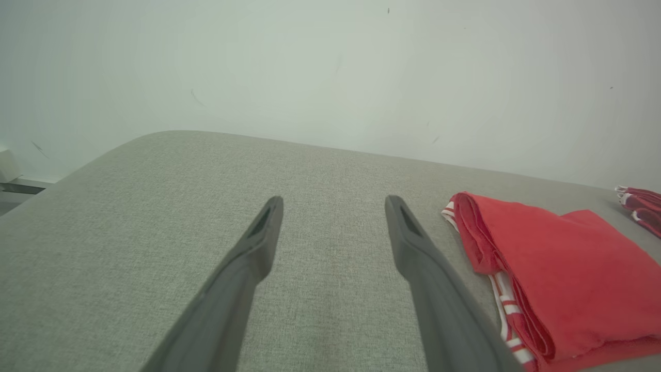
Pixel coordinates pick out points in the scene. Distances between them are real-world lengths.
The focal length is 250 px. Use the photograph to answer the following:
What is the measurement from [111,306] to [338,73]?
0.544m

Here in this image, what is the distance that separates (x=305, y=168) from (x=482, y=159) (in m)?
0.536

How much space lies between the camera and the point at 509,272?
21.4 cm

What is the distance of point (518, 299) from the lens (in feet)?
0.659

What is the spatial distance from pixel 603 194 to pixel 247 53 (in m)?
0.806

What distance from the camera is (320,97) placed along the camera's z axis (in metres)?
0.576

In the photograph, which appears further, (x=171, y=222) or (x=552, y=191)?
(x=552, y=191)

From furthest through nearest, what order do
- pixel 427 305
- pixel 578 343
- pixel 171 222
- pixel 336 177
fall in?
1. pixel 336 177
2. pixel 171 222
3. pixel 578 343
4. pixel 427 305

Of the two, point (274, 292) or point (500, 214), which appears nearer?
point (274, 292)

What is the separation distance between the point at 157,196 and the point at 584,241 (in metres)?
0.457

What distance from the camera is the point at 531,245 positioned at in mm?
235

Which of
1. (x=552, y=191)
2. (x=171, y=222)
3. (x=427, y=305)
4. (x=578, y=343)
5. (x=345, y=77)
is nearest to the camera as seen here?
(x=427, y=305)

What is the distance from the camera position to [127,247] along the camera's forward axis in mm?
215

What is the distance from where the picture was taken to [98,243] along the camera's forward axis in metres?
0.215

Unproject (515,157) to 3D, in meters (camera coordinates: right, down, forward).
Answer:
(0.493, -0.105, 0.656)

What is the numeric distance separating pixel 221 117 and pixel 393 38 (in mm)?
426

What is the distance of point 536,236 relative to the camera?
0.246 metres

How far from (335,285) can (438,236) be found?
131 mm

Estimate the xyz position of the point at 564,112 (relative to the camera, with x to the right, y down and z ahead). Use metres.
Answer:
(0.576, -0.208, 0.594)

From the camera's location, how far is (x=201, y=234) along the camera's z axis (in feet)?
0.766

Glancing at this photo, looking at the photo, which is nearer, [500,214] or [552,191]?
[500,214]

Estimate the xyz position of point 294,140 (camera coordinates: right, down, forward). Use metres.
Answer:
(-0.094, -0.142, 0.628)

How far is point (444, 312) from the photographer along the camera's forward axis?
0.062 m
